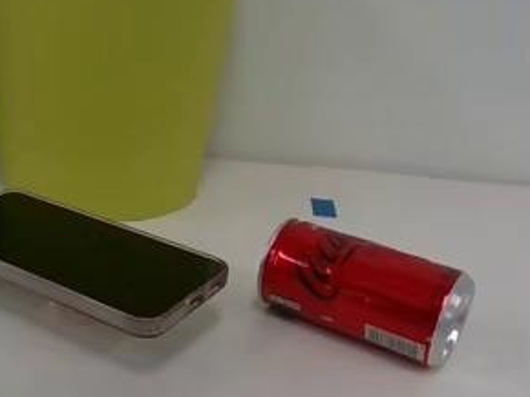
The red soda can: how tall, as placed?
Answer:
51 mm.
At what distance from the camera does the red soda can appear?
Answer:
359 mm.
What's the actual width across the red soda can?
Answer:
52 mm.
